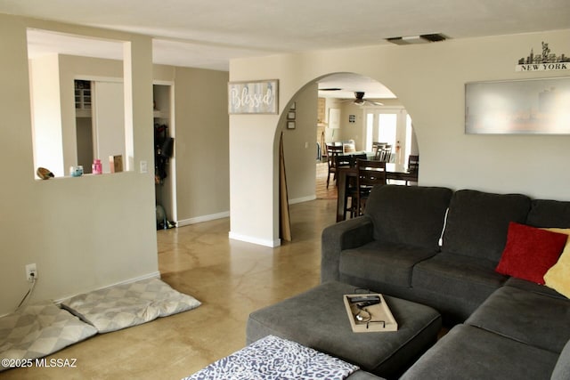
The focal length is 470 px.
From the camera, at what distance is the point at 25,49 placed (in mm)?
3447

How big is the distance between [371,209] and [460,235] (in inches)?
32.4

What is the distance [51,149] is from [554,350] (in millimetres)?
5498

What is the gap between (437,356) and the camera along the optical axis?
212 centimetres

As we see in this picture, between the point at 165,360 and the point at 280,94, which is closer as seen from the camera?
the point at 165,360

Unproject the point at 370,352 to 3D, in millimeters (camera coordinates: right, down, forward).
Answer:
(411, 788, 2268)

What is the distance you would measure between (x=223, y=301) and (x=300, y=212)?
392 centimetres

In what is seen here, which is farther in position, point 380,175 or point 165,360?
point 380,175

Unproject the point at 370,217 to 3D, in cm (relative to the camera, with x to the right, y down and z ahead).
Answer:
(77, 25, 422)

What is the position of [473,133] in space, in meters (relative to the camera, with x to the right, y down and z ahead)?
(1.60, -0.48, 3.98)

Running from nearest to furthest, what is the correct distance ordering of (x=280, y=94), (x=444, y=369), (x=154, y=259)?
(x=444, y=369) → (x=154, y=259) → (x=280, y=94)

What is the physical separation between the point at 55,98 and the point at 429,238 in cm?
440

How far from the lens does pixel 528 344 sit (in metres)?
2.26

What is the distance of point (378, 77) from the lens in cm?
447

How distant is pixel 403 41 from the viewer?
161 inches

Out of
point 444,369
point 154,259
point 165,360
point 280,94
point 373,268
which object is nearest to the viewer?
point 444,369

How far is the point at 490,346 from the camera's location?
7.22 feet

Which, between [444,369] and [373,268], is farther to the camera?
[373,268]

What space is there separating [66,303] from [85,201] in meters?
0.82

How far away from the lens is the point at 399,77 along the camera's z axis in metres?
4.34

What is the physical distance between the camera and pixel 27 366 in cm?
289

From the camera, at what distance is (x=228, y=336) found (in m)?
3.30

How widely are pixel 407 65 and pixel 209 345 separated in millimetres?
2939
